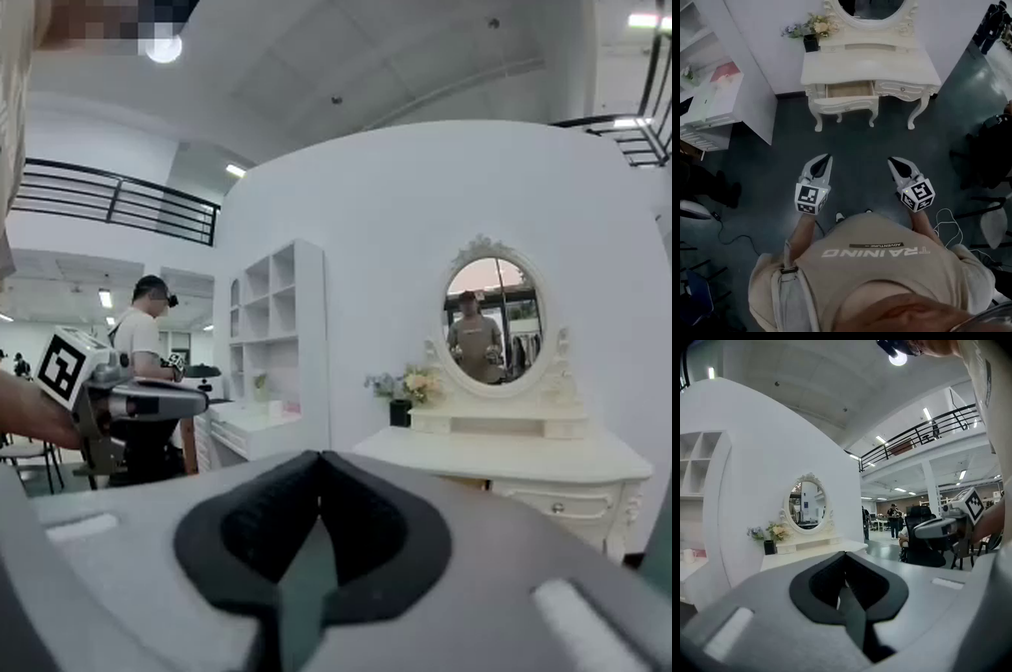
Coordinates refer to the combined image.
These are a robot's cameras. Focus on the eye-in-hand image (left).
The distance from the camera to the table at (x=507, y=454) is 66 centimetres.
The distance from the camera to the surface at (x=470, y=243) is 98 centimetres.
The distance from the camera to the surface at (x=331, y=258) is 163 centimetres.
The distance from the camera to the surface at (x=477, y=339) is 103 centimetres.
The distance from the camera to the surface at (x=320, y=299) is 162 centimetres.
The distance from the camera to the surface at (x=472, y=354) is 103 centimetres.
